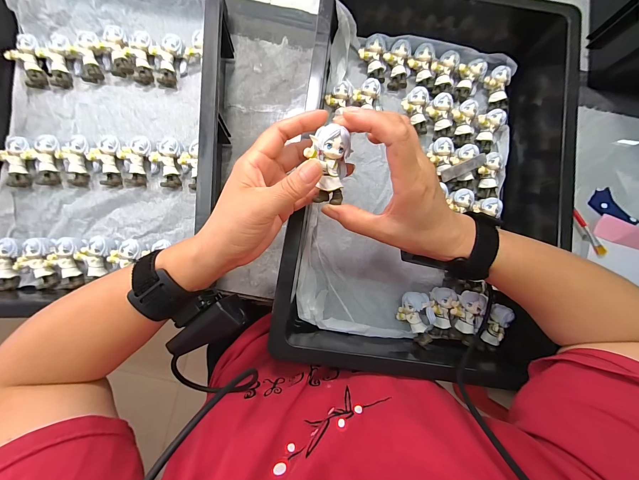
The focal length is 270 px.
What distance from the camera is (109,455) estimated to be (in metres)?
0.196

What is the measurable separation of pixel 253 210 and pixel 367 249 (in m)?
0.209

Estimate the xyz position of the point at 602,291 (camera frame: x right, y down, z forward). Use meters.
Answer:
(0.232, 0.042, 0.221)

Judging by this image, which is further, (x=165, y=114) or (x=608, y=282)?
(x=165, y=114)

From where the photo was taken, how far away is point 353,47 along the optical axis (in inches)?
14.92

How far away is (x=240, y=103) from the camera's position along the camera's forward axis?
1.245ft

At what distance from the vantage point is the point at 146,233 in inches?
13.91

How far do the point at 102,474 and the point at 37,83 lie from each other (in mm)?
465

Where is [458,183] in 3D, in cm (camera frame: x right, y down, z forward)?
(19.2, -7.9, 37.2)

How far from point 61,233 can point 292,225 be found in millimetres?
314

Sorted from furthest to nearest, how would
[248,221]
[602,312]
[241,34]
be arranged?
[241,34]
[602,312]
[248,221]

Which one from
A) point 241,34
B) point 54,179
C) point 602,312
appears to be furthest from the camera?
point 241,34

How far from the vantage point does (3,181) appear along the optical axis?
13.56 inches

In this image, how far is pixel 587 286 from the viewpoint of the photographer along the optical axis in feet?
0.732

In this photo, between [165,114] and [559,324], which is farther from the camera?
[165,114]

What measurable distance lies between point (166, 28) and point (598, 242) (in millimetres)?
652

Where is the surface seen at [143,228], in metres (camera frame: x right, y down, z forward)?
(-0.231, -0.015, 0.353)

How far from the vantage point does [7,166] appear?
0.340 meters

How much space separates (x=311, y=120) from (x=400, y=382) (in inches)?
10.16

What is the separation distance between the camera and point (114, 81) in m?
0.367

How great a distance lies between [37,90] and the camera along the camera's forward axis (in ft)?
1.212

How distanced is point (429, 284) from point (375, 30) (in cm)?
35.6
